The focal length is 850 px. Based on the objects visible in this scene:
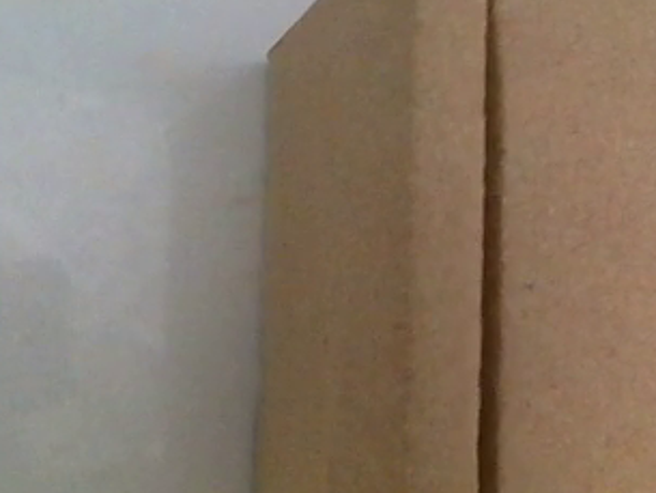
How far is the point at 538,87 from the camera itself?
0.294 ft

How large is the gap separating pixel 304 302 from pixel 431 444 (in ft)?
0.106

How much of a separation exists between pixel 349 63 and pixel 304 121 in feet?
0.047

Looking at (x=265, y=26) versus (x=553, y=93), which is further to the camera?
(x=265, y=26)

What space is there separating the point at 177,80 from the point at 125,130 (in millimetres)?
10

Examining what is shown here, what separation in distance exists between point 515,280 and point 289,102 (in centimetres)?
4.6

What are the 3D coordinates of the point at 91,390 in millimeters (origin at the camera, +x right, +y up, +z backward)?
(-31, -19, -115)

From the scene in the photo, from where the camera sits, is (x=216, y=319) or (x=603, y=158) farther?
(x=216, y=319)

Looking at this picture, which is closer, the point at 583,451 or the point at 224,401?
the point at 583,451

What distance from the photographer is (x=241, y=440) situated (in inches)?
4.79

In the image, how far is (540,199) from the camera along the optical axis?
8.9 centimetres

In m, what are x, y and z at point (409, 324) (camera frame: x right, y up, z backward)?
(0.008, -0.008, -0.085)

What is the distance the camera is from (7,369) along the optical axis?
0.111 meters

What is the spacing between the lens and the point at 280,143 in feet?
0.400

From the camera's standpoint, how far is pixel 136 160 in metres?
0.120

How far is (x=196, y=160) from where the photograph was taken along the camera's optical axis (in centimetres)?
12.3

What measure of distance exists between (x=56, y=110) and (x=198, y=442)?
0.048 metres

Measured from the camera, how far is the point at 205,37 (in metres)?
0.125

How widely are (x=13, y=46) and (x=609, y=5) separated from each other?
7.4cm

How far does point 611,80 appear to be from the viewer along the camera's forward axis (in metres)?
0.093

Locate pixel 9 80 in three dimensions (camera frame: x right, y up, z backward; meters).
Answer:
(-0.039, 0.020, -0.115)
